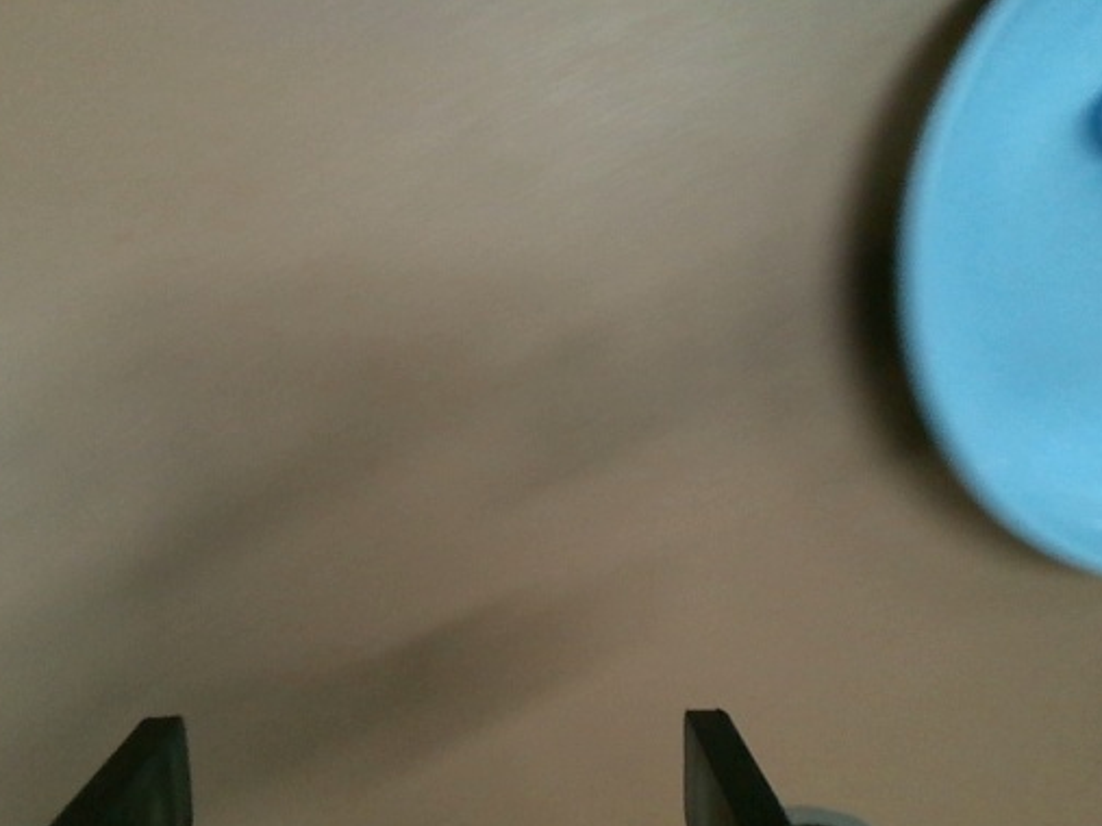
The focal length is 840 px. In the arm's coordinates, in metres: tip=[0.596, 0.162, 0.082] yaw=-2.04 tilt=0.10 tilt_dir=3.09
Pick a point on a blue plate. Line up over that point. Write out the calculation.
Blue plate: pixel (1068, 288)
Going straight down, the gripper lands at: (441, 559)
Gap right in the picture ≈ 0.179 m
Gap up in the picture ≈ 0.077 m
Picture right, in the arm's axes = (cos(yaw), sin(yaw)) = (cos(-2.04), sin(-2.04)) = (-0.452, -0.892)
Picture up, in the arm's axes = (-sin(yaw), cos(yaw)) = (0.892, -0.452)
Move = gap right · picture right + gap up · picture up = 0.179 · (-0.452, -0.892) + 0.077 · (0.892, -0.452) = (-0.012, -0.194) m
Goal = tip + move = (0.596, 0.162) + (-0.012, -0.194) = (0.584, -0.032) m
Length of the move = √((-0.012)² + (-0.194)²) = 0.194 m
Lined up to begin with (within 0.02 m)? 0.194 ≥ 0.02, so no
